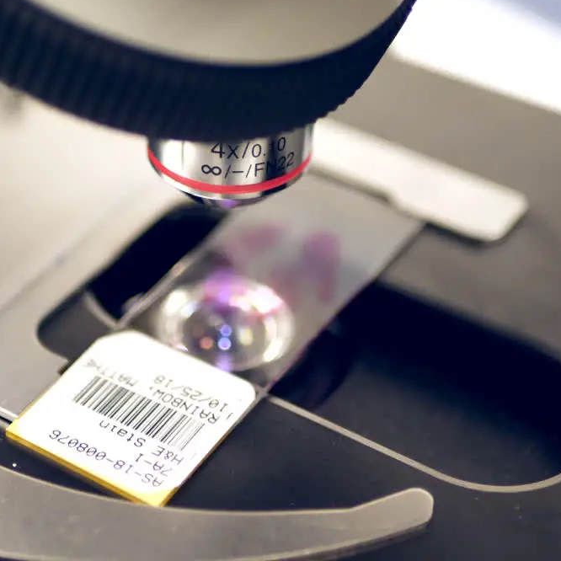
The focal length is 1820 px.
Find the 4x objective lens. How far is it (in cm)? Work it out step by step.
Pixel: (232, 166)
Edge pixels: (157, 170), (310, 160)
Span in the image = sqrt((310 - 157)^2 + (170 - 160)^2) = 153 px
Real span ≈ 2.2 cm
Depth = focal length * real span / span in the image = 1820 * 2.2 / 153 = 26.2 cm
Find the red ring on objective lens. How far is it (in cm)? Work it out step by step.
Pixel: (228, 188)
Edge pixels: (152, 164), (295, 177)
Span in the image = sqrt((295 - 152)^2 + (177 - 164)^2) = 144 px
Real span ≈ 2.0 cm
Depth = focal length * real span / span in the image = 1820 * 2.0 / 144 = 25.3 cm
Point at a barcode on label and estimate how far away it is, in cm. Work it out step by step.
Pixel: (138, 412)
Edge pixels: (81, 388), (195, 436)
Span in the image = sqrt((195 - 81)^2 + (436 - 388)^2) = 124 px
Real span ≈ 1.9 cm
Depth = focal length * real span / span in the image = 1820 * 1.9 / 124 = 27.9 cm
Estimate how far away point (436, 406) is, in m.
0.310
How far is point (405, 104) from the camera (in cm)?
35.5
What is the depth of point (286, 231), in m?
0.326
